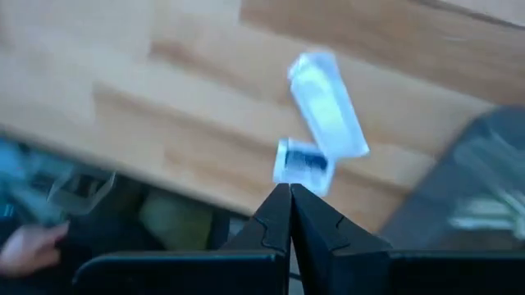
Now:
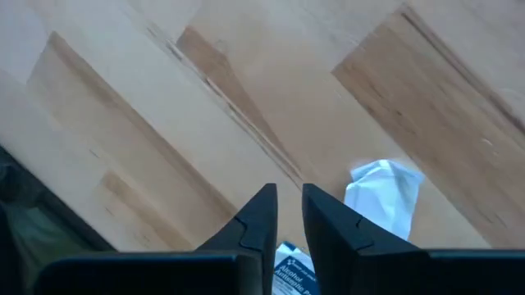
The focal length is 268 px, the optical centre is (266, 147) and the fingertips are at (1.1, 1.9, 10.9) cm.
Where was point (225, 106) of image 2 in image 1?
[199, 76]
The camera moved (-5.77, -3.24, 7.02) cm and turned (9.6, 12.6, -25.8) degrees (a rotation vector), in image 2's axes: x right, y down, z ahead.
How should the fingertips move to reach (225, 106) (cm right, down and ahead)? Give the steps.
Match in image 1: (199, 76)
Lens distortion: small
Corrected for the turn = (199, 76) rotated by (-9.6, -12.6, 25.8) degrees = (168, 82)
Parallax in x = 168 - 225 = -57 px
Pixels from centre = 168 - 266 = -98 px
Depth = (focal length · move right - pixels from centre · move ahead) / parallax = (268 · (-5.77) - (-98) · 7.02) / (-57) = (-1546.36 - (-687.96)) / (-57) = -858.4 / (-57) = 15.1 cm
Right of the camera = (x - centre x) · depth / focal length = (225 - 266) · 15.1 / 268 = -2.3 cm
Down from the camera = (y - centre y) · depth / focal length = (106 - 147) · 15.1 / 268 = -2.3 cm
Offset = (right, down, depth) - fingertips = (-2.3, -2.3, 15.1) - (1.1, 1.9, 10.9) = (-3.4, -4.2, 4.2) cm
Would closing now pinch that exact spot? no
